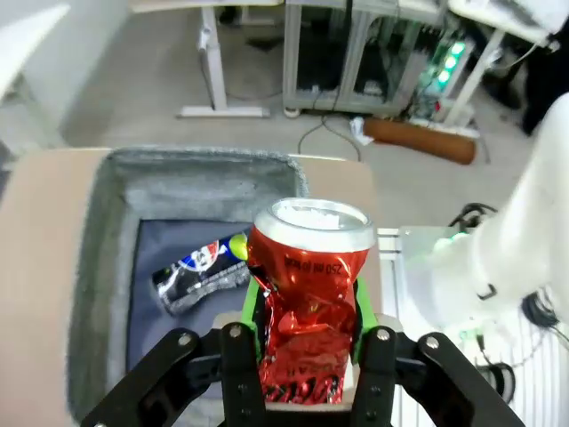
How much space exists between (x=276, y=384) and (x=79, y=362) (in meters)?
0.225

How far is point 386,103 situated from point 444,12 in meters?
0.569

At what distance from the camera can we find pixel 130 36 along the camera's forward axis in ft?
6.498

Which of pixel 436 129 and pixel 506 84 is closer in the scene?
pixel 436 129

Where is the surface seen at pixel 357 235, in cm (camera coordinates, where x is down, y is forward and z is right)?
(0.7, 12.3, 2.9)

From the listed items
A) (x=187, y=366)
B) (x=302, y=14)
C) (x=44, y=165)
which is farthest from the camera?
(x=302, y=14)

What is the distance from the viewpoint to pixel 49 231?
1.242 feet

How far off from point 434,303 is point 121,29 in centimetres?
273.7

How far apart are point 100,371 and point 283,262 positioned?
0.280 metres

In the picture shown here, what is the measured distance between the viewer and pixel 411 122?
5.211ft

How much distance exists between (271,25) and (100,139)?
4.494 ft

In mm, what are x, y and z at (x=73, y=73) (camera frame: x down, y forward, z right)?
(-902, 1565, -1316)

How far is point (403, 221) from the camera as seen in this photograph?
139.7cm

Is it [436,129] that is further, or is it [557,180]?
[436,129]

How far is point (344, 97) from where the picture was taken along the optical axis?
1475mm

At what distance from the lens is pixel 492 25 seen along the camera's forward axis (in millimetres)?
975

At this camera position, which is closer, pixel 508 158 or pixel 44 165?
pixel 44 165

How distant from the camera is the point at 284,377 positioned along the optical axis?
0.127 m

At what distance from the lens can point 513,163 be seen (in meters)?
1.595

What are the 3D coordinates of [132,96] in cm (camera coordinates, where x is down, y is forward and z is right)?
(-71.5, 166.1, -89.5)

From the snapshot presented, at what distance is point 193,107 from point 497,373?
1.704m

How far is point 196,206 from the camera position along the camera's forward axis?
381 millimetres

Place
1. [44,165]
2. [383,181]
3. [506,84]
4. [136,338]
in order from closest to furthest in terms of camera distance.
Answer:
[136,338], [44,165], [383,181], [506,84]
